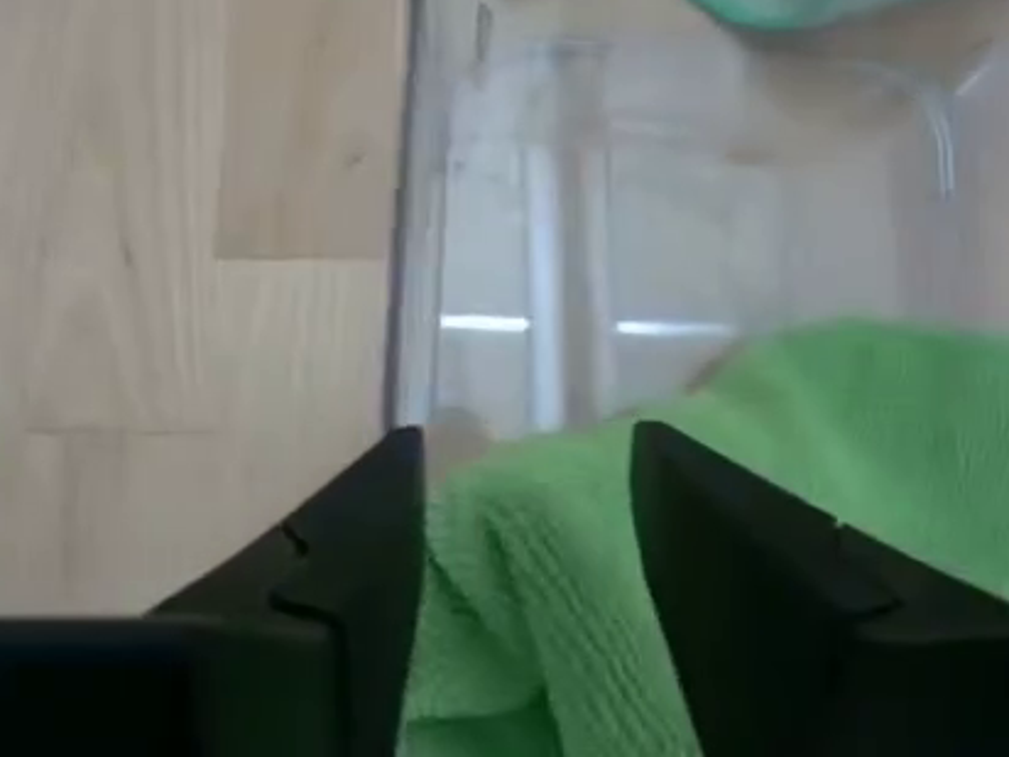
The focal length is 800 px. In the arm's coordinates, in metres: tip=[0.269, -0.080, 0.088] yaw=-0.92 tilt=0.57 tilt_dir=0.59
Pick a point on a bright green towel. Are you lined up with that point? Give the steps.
Bright green towel: at (877, 434)
Where the gripper would land: (476, 470)
Gap right in the picture: about 0.095 m
Gap up in the picture: about 0.007 m
Picture right, in the arm's axes = (cos(yaw), sin(yaw)) = (cos(-0.92), sin(-0.92)) = (0.606, -0.796)
Picture up, in the arm's axes = (-sin(yaw), cos(yaw)) = (0.796, 0.606)
Move = gap right * picture right + gap up * picture up = 0.095 * (0.606, -0.796) + 0.007 * (0.796, 0.606) = (0.063, -0.071) m
Target = tip + move = (0.269, -0.080) + (0.063, -0.071) = (0.332, -0.151) m
Distance to move = sqrt(0.063^2 + (-0.071)^2) = 0.095 m
Lined up (within 0.02 m)? 0.095 >= 0.02, so no
